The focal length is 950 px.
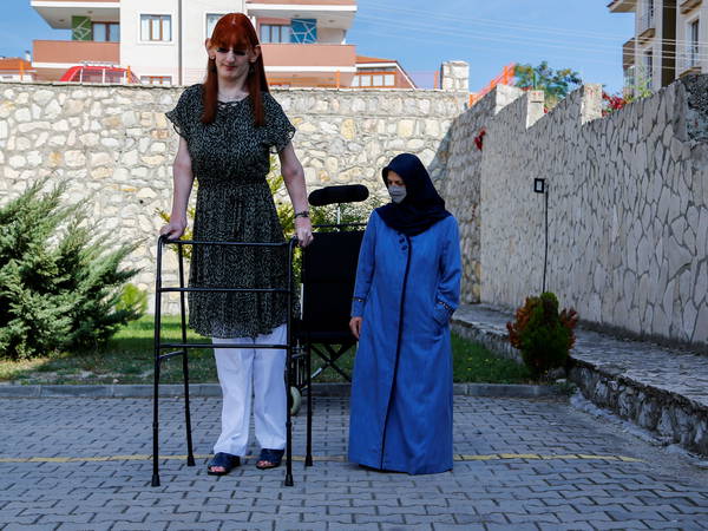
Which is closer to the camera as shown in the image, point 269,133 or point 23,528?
point 23,528

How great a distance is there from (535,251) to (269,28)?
3428cm

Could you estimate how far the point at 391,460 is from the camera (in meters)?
5.01

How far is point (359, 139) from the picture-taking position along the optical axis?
19484mm

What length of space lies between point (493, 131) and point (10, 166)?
9478mm

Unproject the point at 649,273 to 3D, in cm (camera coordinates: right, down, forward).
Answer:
(299, 8, 964)

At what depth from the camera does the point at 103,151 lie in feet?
62.2

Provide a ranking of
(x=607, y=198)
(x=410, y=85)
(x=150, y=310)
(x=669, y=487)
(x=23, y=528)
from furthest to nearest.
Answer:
(x=410, y=85) → (x=150, y=310) → (x=607, y=198) → (x=669, y=487) → (x=23, y=528)

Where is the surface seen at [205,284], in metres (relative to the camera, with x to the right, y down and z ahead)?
(-0.79, 0.10, 5.08)

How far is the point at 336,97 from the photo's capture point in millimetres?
19438

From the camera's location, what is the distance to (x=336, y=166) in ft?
64.0

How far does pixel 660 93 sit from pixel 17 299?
23.0ft

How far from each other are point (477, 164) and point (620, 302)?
26.1 feet

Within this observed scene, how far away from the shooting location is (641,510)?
410cm

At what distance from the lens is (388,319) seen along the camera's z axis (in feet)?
16.9

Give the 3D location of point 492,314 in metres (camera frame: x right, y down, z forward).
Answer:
(2.20, 0.78, 15.10)

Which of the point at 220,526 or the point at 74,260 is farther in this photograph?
the point at 74,260

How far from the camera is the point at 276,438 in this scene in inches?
200

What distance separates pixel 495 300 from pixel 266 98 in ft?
41.1

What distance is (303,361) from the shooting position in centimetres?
745

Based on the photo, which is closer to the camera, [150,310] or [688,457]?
[688,457]

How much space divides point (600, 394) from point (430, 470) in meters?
2.86

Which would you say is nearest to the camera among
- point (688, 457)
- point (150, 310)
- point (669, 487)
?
point (669, 487)
